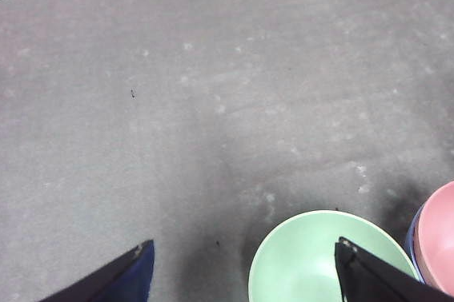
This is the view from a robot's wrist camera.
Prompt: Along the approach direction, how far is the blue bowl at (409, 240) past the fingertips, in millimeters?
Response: 197

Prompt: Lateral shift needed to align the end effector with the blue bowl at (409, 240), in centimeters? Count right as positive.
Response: 16.0

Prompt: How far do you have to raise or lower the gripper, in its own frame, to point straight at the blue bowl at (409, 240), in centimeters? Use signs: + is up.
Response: -11.1

